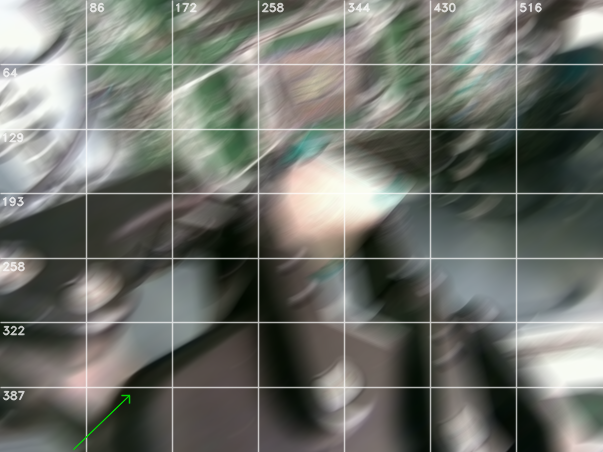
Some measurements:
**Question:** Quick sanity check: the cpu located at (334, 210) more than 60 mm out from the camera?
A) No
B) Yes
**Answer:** B

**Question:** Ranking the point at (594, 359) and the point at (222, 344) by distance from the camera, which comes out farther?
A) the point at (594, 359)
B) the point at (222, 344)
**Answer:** A

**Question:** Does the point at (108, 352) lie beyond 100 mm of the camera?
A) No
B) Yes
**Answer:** A

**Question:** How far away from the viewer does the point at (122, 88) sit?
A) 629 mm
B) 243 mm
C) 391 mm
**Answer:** B

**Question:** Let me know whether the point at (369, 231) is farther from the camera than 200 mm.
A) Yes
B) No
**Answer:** B

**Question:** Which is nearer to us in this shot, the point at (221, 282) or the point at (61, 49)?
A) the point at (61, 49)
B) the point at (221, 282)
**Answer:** B

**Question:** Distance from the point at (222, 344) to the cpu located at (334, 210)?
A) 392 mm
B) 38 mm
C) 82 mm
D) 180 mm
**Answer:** C

